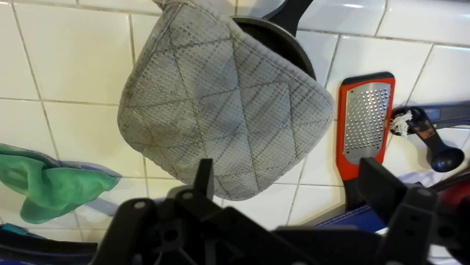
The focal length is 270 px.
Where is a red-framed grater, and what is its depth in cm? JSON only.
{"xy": [366, 90], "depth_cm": 32.7}
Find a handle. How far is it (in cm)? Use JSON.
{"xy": [420, 124], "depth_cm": 34.0}
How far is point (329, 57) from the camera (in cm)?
31.3
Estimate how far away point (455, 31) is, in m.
0.30
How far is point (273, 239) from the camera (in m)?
0.08
